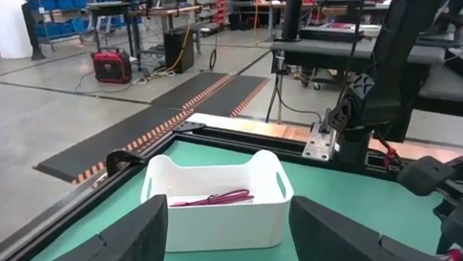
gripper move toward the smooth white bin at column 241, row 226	right by 4 cm; down by 16 cm; forward by 24 cm
